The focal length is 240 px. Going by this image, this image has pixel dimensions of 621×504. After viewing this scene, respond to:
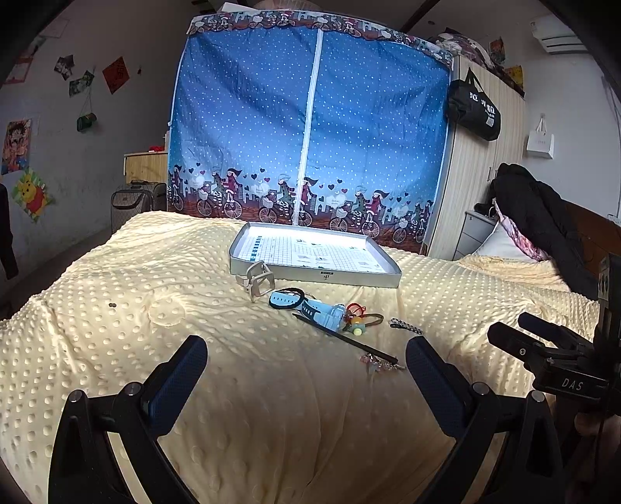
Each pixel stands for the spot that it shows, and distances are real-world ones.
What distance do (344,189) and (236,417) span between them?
1137 mm

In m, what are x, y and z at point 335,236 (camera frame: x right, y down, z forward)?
(0.082, -0.097, 0.681)

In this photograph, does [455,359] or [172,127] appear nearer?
[455,359]

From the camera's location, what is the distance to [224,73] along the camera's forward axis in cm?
88.5

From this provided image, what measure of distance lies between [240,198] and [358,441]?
1204 millimetres

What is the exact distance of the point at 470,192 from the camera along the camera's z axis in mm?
1199

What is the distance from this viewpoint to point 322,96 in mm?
941

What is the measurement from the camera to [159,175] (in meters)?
1.267

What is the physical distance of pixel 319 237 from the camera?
677 millimetres

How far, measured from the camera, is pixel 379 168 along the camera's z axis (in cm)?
109.1

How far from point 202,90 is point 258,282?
1217 mm

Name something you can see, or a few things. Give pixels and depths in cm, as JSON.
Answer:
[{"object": "shallow silver tray", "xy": [314, 275], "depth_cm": 45.1}, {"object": "black hairstick", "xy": [344, 338], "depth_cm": 30.1}, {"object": "dimpled cream blanket", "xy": [116, 309], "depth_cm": 23.9}, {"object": "pale blue watch", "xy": [310, 308], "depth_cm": 34.8}]

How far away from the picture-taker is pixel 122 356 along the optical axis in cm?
18.9

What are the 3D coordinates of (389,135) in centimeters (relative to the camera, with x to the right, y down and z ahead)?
(42.0, -68.5, 102.2)

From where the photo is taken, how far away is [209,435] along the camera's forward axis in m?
0.123

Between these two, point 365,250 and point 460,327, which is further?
point 365,250

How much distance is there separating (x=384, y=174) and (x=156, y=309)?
1.158 meters

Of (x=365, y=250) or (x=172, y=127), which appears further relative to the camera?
(x=172, y=127)
